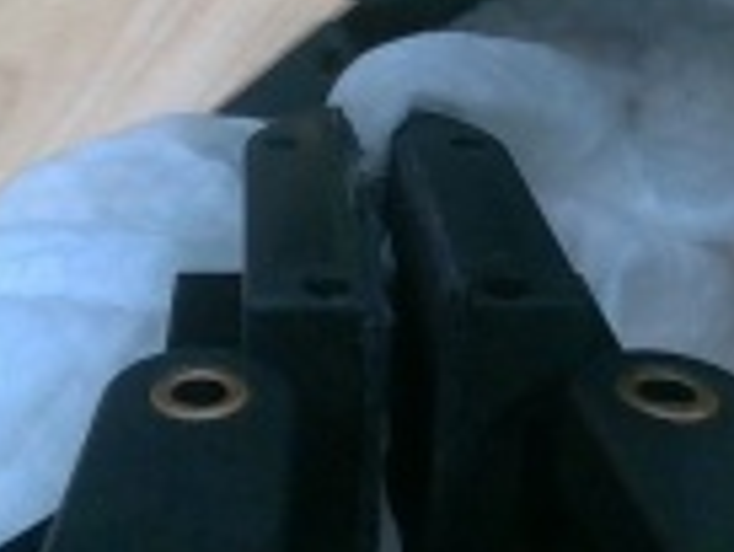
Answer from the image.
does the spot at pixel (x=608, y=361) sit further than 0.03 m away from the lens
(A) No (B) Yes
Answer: (B)
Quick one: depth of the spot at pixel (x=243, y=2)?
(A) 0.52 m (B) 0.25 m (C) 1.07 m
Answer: (B)
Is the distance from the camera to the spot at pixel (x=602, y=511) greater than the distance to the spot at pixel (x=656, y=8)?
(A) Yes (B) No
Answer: (B)
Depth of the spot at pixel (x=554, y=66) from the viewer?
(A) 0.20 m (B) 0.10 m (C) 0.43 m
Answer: (B)
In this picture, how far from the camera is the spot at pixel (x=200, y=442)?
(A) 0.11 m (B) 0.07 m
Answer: (B)
